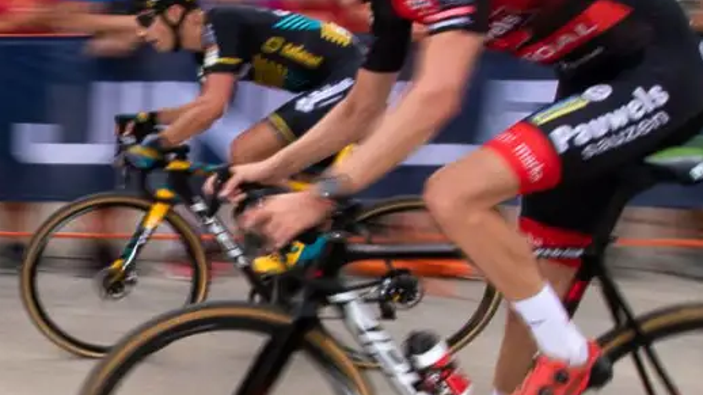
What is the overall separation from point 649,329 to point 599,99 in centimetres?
60

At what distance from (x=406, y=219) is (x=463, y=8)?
1.85 metres

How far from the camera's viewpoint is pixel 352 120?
11.5 ft

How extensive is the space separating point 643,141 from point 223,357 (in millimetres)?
1174

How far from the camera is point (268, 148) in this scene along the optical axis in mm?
4856

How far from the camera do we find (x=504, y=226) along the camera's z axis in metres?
2.86

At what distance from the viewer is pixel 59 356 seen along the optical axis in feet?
16.3

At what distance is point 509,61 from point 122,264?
2447 millimetres

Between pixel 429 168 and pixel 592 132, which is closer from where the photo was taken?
pixel 592 132

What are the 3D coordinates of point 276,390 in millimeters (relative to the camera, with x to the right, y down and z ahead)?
(-192, 488, 2985)

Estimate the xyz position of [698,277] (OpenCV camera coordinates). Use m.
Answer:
(1.82, 0.42, 6.46)

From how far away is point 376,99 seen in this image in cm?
353

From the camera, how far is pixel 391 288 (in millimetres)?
3069

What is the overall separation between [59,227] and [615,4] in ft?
9.00

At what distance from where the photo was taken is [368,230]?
141 inches

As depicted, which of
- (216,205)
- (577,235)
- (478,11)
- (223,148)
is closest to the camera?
(478,11)

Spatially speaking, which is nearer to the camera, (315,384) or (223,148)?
(315,384)

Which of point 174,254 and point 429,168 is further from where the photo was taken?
point 429,168

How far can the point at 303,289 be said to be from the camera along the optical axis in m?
2.95

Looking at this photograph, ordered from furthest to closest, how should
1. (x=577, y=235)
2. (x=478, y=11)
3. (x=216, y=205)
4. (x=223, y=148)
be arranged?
(x=223, y=148) > (x=216, y=205) > (x=577, y=235) > (x=478, y=11)

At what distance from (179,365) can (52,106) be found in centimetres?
357

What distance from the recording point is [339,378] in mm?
2998

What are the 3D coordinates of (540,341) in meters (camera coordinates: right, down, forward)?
(0.46, 0.35, 2.94)
